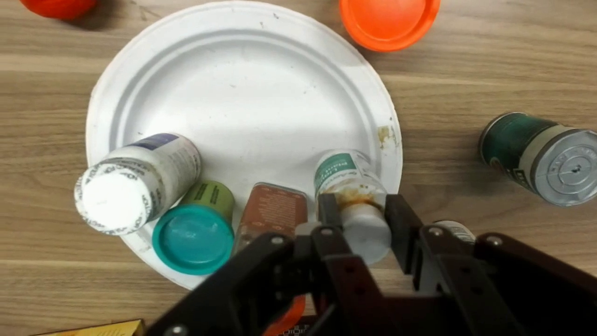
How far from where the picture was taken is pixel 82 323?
30.6 centimetres

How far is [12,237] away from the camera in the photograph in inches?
10.93

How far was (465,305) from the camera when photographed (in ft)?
0.271

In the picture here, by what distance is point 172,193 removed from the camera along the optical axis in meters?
0.197

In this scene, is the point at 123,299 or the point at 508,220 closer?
the point at 508,220

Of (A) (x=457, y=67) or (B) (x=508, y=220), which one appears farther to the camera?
(B) (x=508, y=220)

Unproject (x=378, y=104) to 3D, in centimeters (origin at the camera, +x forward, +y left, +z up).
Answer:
(22.2, -5.1, 4.3)

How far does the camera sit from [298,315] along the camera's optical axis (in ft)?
0.561

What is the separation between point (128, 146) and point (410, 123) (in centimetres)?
18.6

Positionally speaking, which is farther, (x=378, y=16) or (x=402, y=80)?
(x=402, y=80)

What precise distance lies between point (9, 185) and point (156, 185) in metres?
0.169

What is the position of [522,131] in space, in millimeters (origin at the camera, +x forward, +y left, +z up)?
(216, -140, 24)

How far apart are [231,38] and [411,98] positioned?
0.129m

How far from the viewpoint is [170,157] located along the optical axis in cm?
20.5

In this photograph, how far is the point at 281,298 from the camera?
0.119 m

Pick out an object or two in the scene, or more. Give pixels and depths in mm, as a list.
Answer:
- teal-lidded jar [193,240]: 218 mm
- white plate [242,93]: 239 mm

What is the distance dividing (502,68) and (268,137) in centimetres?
17.0

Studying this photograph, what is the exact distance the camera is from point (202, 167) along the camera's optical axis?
25.7 centimetres
